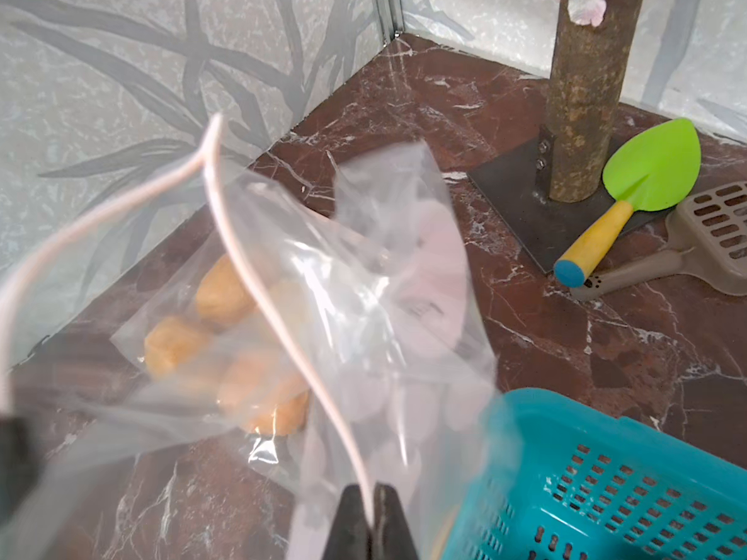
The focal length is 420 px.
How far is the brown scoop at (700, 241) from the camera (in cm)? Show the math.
Actual span ≈ 7.4 cm
Endpoints: (687, 197), (715, 288)
Span in pixels = √((715 - 687)² + (288 - 197)²) = 95 px
Distance from the camera = focal length × actual span / span in pixels = 420 × 7.4 / 95 = 32.7 cm
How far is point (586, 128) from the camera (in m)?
0.341
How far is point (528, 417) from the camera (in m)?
0.231
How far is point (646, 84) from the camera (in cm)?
46.8
